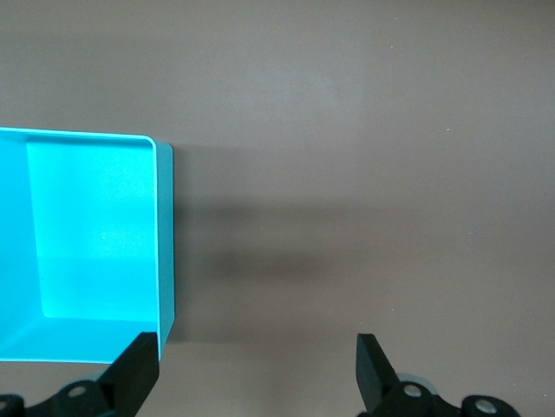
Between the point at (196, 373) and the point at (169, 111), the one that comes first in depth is the point at (169, 111).
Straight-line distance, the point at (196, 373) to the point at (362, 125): 51 cm.
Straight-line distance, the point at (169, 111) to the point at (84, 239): 25 cm.
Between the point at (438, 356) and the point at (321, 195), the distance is 37 cm.
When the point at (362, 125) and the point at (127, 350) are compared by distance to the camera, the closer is the point at (127, 350).
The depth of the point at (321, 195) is 54 cm.
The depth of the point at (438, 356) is 60 cm.
